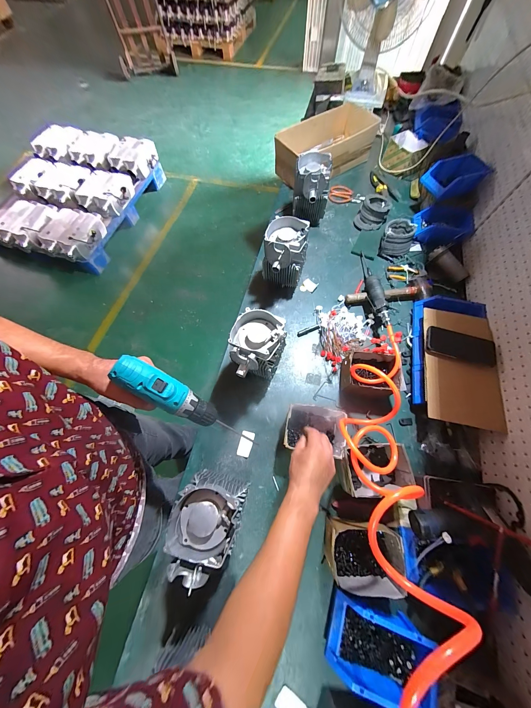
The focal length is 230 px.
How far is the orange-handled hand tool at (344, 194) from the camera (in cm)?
101.7
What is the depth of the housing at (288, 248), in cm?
76.2
